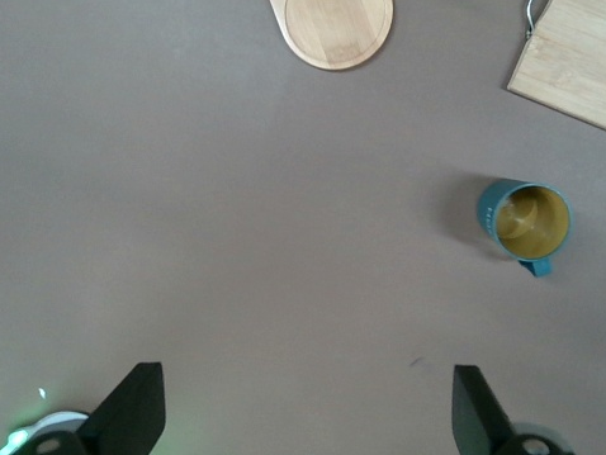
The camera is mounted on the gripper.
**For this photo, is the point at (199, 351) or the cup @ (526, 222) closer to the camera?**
the cup @ (526, 222)

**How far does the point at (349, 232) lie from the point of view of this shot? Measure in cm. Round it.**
62 cm

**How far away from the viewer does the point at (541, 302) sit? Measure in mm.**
600 mm

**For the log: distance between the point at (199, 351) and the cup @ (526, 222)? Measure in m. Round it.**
0.45 m

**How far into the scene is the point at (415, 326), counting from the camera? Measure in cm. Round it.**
63 cm

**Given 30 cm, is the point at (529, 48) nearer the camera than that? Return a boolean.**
false

